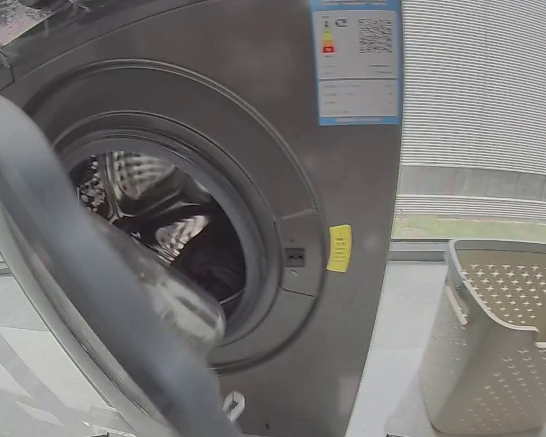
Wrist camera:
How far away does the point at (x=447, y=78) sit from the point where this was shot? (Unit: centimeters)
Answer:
84.5 cm
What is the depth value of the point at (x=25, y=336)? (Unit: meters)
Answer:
0.851 m
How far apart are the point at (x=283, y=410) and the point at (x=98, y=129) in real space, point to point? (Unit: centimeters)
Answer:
51.2 cm
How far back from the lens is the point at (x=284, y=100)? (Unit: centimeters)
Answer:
24.6 cm
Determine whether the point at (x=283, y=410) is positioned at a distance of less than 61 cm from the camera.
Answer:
yes
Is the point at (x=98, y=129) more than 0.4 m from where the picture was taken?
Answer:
no
